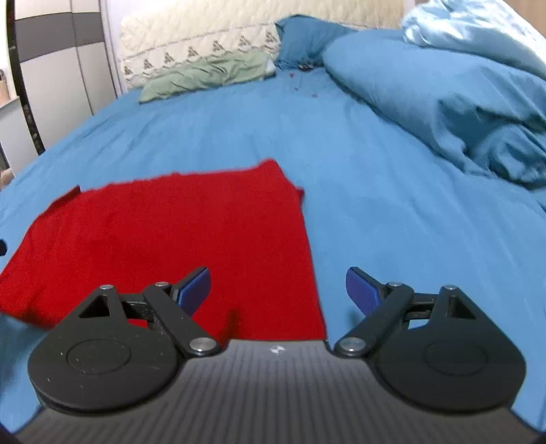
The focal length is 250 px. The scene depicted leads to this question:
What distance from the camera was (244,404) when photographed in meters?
0.040

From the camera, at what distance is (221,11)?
3.429ft

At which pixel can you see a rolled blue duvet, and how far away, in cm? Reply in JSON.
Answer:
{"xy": [443, 95], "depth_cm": 29.0}

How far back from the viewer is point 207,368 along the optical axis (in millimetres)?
50

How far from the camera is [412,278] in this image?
20.6 centimetres

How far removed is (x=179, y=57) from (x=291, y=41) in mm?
633

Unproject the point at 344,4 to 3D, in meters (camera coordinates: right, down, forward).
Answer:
(0.390, -1.216, 1.029)

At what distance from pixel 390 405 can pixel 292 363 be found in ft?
0.083

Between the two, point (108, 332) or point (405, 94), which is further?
point (405, 94)

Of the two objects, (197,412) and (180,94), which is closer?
(197,412)

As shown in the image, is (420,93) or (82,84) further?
(82,84)

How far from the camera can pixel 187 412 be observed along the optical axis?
0.120ft

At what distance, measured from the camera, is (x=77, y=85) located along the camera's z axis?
99.1 cm

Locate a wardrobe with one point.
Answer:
[51, 61]

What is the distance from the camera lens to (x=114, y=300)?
7.3 cm

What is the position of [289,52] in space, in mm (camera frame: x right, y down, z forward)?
(67, -824, 1077)

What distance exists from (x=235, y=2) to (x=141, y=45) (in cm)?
61.2

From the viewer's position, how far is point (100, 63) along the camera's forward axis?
1.183 meters

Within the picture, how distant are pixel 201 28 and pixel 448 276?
154.1 cm
